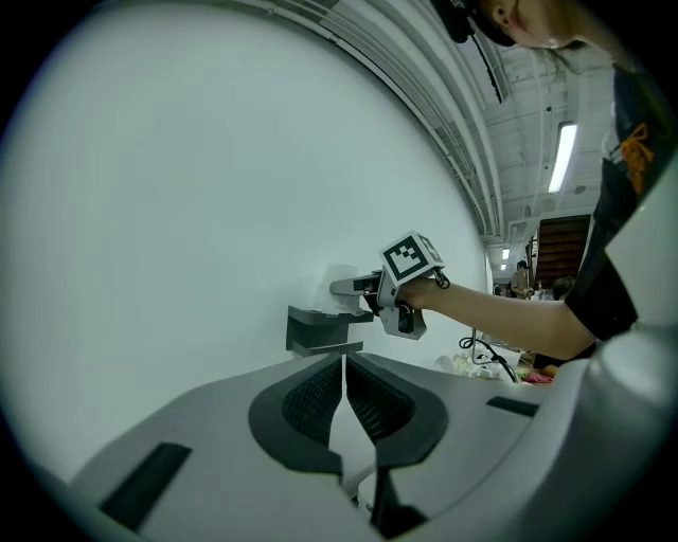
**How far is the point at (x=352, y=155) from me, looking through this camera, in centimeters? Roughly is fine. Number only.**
47

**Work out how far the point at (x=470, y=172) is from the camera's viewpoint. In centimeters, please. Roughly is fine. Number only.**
148

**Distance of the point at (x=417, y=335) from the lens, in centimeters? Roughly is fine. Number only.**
24

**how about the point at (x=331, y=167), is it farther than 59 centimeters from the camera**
No

